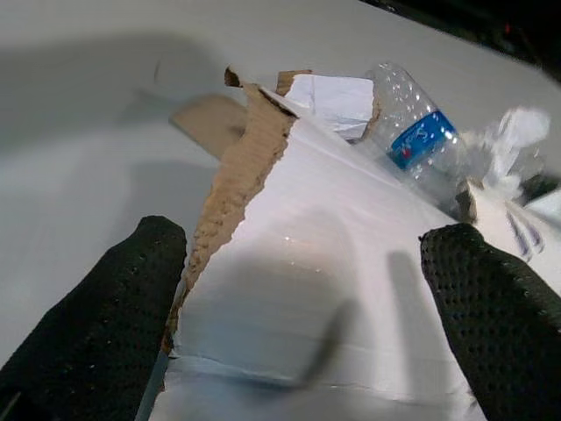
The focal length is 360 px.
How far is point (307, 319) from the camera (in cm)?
10.6
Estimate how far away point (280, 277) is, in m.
0.105
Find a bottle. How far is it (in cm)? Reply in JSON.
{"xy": [412, 132], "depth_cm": 28.7}
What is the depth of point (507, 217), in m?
0.220
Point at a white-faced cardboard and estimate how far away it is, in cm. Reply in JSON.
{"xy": [324, 264], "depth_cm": 11.4}
